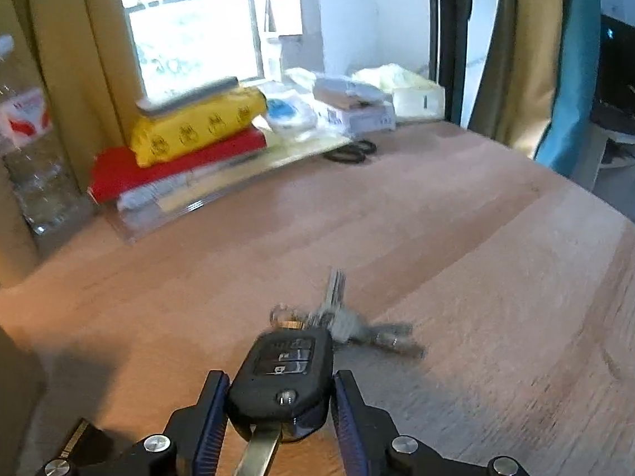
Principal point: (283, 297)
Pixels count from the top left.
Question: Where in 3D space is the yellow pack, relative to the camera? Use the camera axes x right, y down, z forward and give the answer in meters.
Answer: [-0.104, -0.138, 0.284]

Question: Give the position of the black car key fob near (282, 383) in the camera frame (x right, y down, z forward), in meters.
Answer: [0.001, 0.030, 0.109]

